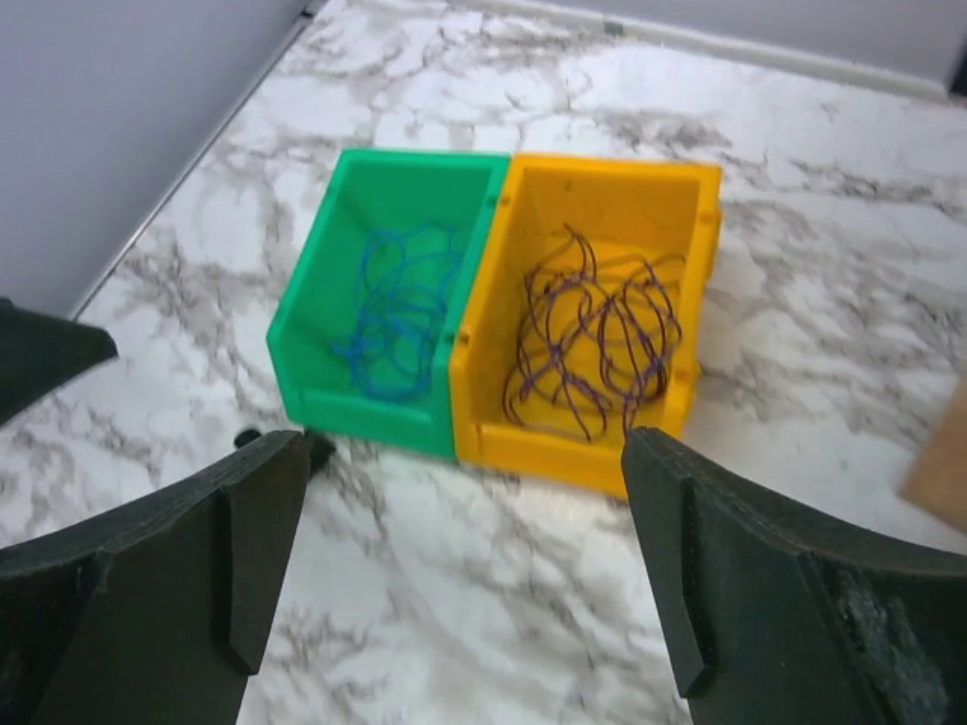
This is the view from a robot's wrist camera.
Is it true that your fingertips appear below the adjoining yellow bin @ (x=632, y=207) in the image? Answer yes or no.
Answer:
yes
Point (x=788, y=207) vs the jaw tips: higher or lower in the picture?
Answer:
higher
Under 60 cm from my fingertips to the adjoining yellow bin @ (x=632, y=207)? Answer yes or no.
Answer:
yes
